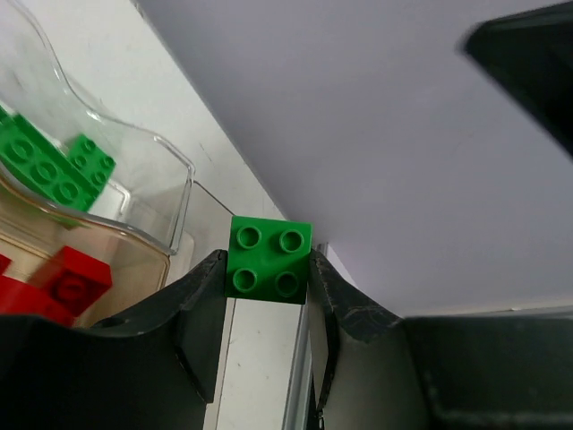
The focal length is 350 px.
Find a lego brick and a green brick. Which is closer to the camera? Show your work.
Lego brick: at (269, 250), depth ≈ 13.5 cm
Green brick: at (88, 159), depth ≈ 23.5 cm
Depths: 13.5 < 23.5
Answer: lego brick
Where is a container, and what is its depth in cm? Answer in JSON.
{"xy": [144, 199], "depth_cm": 28.9}
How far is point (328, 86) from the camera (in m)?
0.43
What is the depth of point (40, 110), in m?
0.23
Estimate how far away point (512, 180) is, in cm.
48.9
